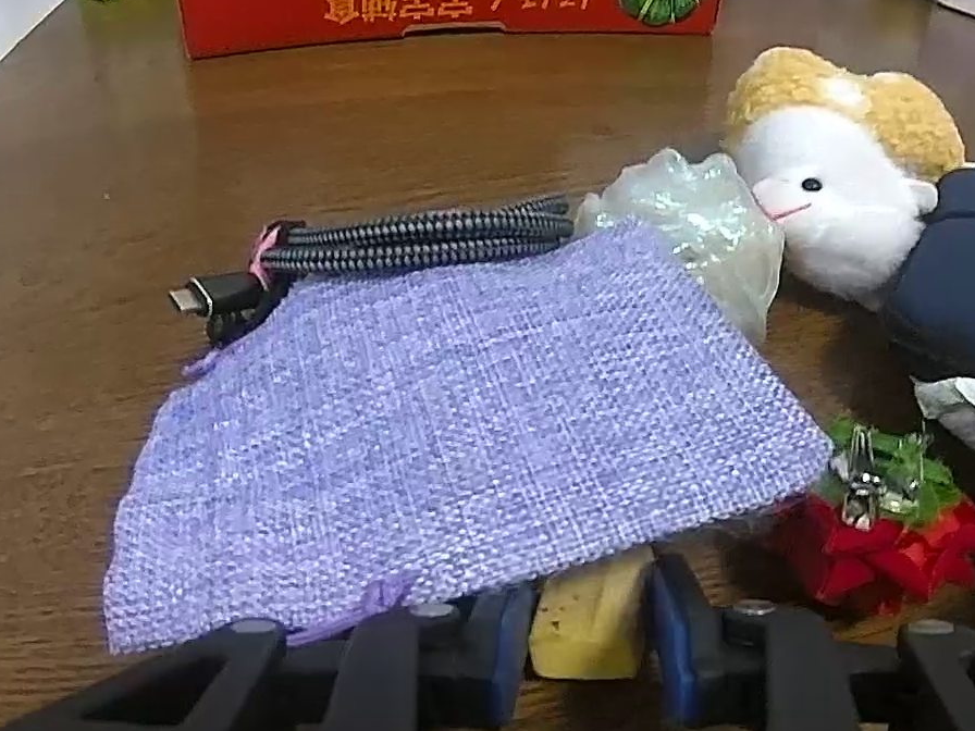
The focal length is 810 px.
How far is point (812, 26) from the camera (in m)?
0.525
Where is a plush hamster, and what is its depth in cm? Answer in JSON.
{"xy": [842, 156], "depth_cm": 25.8}
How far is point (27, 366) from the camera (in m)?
0.220
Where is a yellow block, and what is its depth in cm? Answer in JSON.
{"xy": [588, 632], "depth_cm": 13.8}
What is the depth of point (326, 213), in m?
0.293
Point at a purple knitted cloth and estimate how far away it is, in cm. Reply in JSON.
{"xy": [455, 430], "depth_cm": 15.9}
